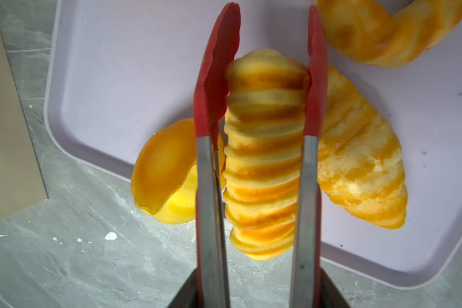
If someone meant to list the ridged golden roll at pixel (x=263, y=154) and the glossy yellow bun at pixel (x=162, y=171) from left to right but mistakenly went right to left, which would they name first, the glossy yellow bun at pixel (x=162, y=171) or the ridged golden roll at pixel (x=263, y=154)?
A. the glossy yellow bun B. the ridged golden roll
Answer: B.
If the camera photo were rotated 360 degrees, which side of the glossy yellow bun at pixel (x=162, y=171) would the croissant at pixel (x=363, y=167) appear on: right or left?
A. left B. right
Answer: B.
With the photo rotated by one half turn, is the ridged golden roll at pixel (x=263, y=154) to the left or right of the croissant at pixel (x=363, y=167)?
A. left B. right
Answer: B.
